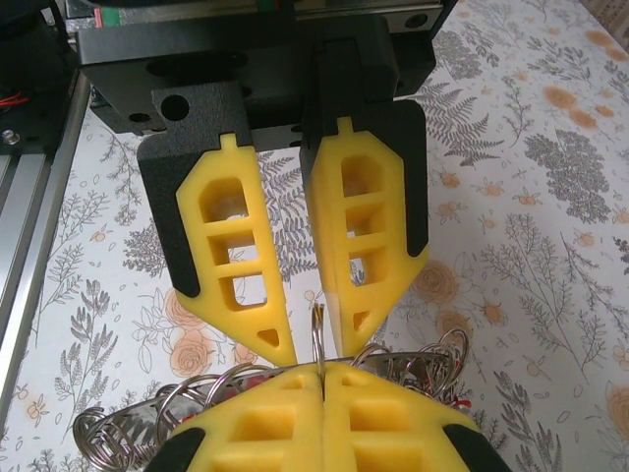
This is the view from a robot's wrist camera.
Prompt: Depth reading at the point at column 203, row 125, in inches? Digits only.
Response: 3.5

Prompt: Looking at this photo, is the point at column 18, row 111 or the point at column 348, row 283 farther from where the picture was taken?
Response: point at column 18, row 111

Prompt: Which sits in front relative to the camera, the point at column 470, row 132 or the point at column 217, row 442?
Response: point at column 217, row 442

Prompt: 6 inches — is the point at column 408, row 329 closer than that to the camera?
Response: No.

